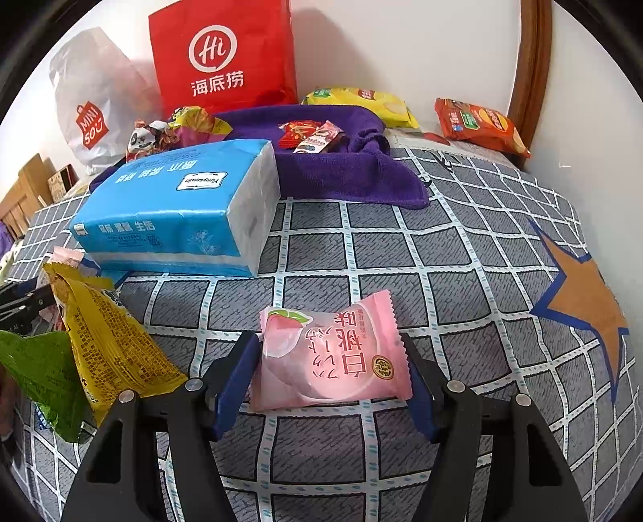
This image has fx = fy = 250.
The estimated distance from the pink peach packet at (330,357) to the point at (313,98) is 37.3 cm.
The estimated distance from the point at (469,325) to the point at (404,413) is 6.3 cm.
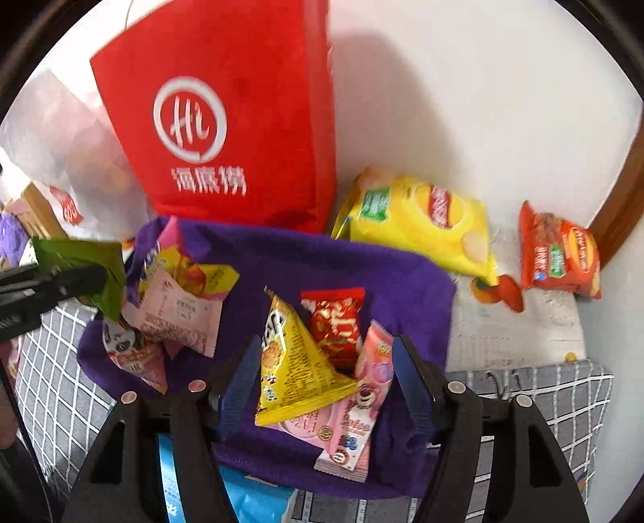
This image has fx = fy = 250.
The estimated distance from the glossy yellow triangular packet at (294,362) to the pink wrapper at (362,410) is 6.3 cm.
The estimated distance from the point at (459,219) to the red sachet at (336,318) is 17.4 cm.
